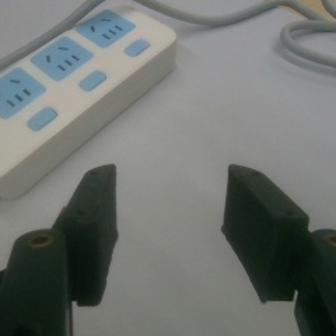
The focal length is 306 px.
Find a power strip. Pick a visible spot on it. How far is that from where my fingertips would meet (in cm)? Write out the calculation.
Where the fingertips would meet: at (169, 185), depth ≈ 11.2 cm
Power strip: at (61, 105), depth ≈ 19.3 cm
Forward = object depth − fingertip depth = 19.3 − 11.2 = 8.1 cm
Right of the fingertips ≈ -6.2 cm
Down from the fingertips ≈ -4.6 cm
Distance = √(forward² + right² + down²) = √(8.1² + (-6.2)² + (-4.6)²) = 11.2 cm
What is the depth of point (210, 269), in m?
0.169
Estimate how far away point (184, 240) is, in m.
0.178
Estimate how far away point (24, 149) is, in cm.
17.8
